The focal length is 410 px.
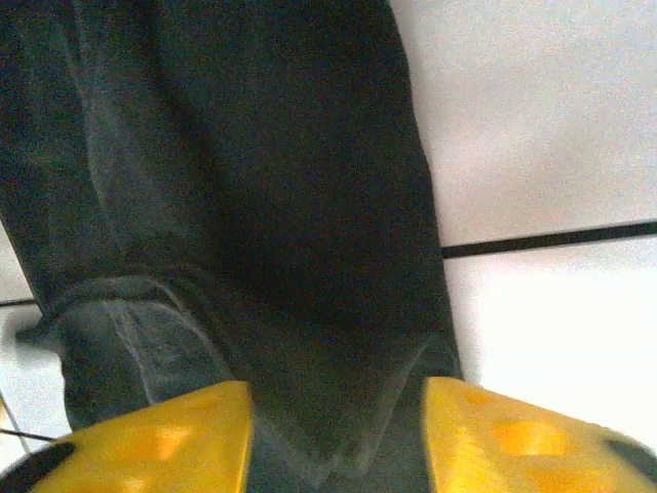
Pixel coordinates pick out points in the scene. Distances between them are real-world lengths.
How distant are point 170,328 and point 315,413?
6.9 centimetres

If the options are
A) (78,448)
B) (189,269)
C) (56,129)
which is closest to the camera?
(78,448)

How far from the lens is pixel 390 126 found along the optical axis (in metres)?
0.106

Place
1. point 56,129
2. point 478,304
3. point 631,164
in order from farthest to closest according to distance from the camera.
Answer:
point 56,129
point 478,304
point 631,164

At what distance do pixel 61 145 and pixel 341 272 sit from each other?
0.442ft

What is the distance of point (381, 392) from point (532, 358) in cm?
4.6

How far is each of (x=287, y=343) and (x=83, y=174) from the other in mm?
115

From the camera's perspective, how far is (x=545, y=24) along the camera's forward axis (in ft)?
0.306

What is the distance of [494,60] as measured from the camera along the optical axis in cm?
10.0

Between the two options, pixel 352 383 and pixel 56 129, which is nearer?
pixel 352 383

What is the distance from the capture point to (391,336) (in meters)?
0.125

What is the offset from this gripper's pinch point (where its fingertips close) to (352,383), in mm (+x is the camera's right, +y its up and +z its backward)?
(6, -9, -38)

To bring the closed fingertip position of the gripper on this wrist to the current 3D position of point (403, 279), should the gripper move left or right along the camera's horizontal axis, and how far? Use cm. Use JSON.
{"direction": "right", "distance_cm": 2.0}

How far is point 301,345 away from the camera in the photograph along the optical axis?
136 mm

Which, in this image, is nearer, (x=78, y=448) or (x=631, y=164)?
(x=78, y=448)

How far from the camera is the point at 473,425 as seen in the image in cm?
6.7

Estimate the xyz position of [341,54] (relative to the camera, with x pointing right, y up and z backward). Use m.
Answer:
(0.003, 0.051, -0.106)

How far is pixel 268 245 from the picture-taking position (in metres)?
0.131

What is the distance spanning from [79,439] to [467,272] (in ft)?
0.330

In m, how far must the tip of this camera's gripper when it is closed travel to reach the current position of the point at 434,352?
0.045

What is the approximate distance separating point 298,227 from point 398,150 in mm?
38

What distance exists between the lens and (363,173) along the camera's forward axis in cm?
11.2

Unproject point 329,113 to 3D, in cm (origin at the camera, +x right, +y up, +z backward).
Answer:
(0.0, 3.7, -11.1)

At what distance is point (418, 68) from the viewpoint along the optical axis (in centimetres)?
10.8

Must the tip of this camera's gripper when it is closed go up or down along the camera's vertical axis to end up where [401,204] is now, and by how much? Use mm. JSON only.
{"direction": "up", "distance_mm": 47}

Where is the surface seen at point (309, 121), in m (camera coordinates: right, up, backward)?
(-0.005, 0.036, -0.113)

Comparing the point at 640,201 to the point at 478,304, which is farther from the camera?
the point at 478,304
